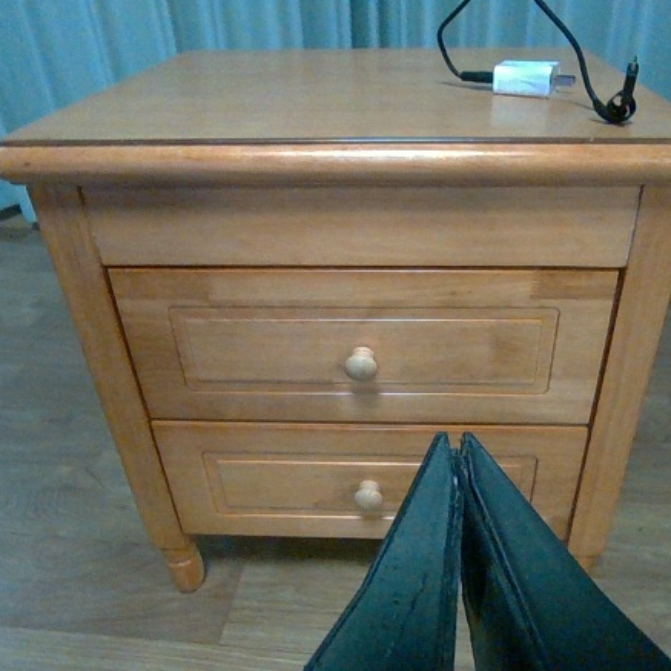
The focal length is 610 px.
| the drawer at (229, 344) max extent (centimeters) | 36.3 |
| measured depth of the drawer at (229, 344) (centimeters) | 47.0 |
